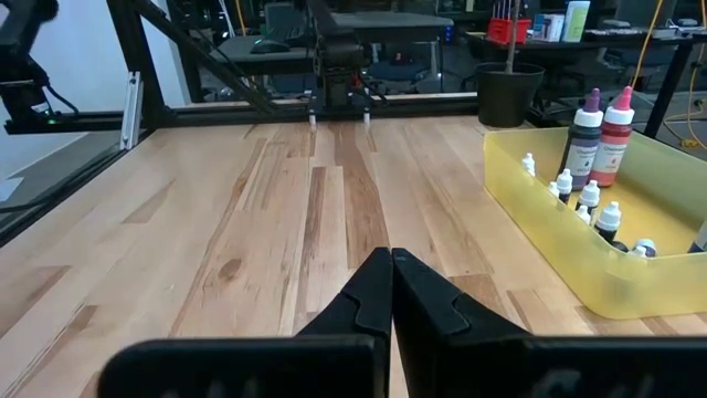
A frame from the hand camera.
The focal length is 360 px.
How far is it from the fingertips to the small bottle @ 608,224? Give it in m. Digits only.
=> 0.315
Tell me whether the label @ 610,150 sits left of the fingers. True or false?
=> false
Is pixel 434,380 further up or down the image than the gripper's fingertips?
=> down
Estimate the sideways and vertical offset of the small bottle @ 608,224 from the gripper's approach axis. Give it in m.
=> 0.223 to the right, then 0.082 down
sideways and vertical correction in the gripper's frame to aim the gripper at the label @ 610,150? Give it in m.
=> 0.292 to the right, then 0.038 down
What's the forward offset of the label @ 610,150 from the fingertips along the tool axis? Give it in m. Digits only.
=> 0.326
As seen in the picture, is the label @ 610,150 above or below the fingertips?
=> above
